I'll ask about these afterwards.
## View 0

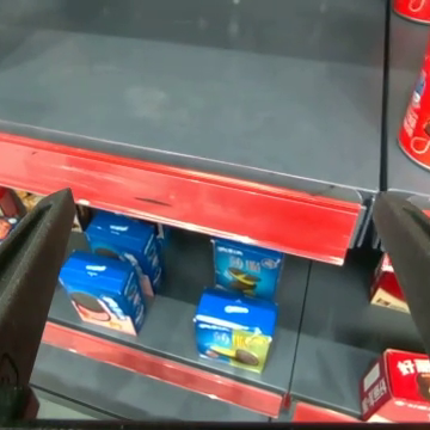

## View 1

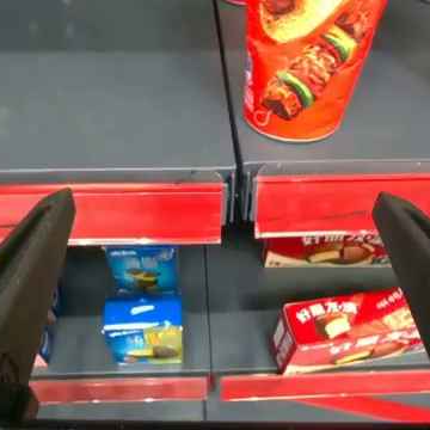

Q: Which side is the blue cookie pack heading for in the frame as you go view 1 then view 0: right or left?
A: right
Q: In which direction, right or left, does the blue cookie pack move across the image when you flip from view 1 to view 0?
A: right
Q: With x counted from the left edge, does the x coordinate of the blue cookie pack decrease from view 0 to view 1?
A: yes
